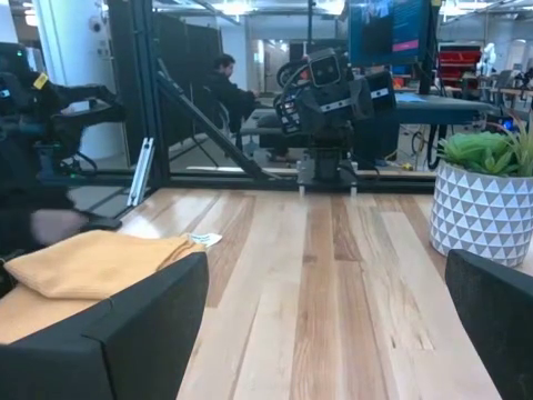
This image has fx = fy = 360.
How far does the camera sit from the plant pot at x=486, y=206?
Approximately 43.9 cm

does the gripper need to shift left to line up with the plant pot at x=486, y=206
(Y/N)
N

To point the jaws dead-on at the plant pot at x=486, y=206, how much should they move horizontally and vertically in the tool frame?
Right: 22.4 cm; down: 10.2 cm

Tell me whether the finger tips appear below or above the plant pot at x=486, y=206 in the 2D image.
Below

